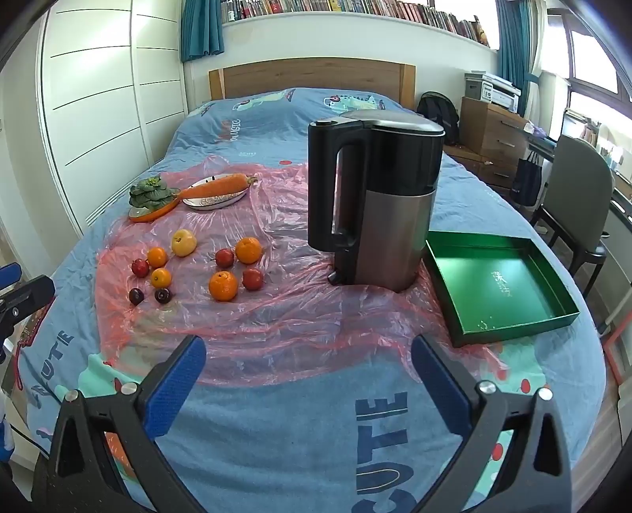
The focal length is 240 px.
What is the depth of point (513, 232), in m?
0.437
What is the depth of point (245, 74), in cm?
136.6
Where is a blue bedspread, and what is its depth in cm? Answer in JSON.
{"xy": [297, 446], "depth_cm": 19.4}
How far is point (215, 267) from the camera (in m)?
0.393
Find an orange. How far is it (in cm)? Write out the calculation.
Location: (222, 285)
Opposite edges: (221, 300), (224, 270)
Size in pixels = √((224 − 221)² + (300 − 270)²) = 30 px
True size ≈ 4.4 cm
Distance from the camera = focal length × true size ÷ size in pixels = 240 × 4.4 ÷ 30 = 35.2 cm
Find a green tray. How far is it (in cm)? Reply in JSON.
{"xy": [497, 287], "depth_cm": 32.5}
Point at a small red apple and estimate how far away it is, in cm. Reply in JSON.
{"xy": [139, 266], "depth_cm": 37.4}
